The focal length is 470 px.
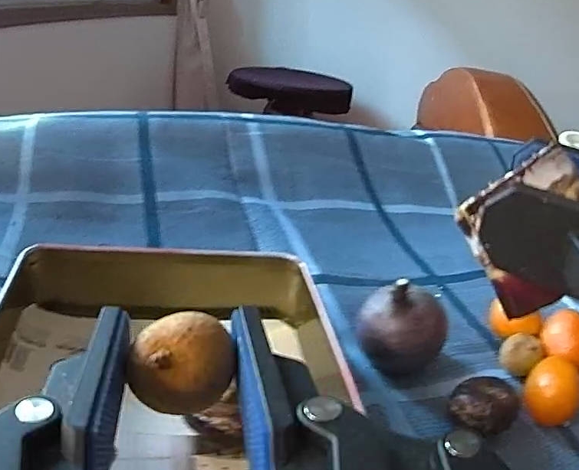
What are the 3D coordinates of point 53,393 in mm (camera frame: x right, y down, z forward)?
(-45, 32, 80)

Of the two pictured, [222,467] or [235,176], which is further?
[235,176]

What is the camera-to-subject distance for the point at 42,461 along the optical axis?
6.5cm

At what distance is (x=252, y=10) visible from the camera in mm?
2399

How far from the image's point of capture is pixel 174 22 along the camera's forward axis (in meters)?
2.196

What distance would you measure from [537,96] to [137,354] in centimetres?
276.6

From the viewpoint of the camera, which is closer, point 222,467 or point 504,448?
point 222,467

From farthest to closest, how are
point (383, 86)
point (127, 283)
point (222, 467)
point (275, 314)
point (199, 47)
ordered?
1. point (383, 86)
2. point (199, 47)
3. point (275, 314)
4. point (127, 283)
5. point (222, 467)

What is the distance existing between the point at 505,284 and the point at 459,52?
257.0cm

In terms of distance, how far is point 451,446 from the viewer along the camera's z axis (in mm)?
74

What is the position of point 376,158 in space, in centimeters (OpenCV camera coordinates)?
(9.1, -7.6, 46.8)

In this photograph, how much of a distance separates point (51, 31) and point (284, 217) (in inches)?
54.52

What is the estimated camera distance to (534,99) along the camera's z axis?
1.402 m

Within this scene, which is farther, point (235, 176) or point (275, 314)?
point (235, 176)

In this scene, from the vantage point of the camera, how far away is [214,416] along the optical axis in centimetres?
18.0

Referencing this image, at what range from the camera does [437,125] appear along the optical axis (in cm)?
180.3

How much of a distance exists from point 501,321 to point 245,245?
19.0cm

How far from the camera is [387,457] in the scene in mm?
72

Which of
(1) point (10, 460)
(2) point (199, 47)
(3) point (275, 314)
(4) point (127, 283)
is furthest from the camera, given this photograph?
(2) point (199, 47)

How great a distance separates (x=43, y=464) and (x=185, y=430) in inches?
5.38

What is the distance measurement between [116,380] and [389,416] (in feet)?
0.531

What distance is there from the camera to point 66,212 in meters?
0.326

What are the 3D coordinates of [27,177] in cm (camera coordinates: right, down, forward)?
(-21.0, -4.6, 33.5)
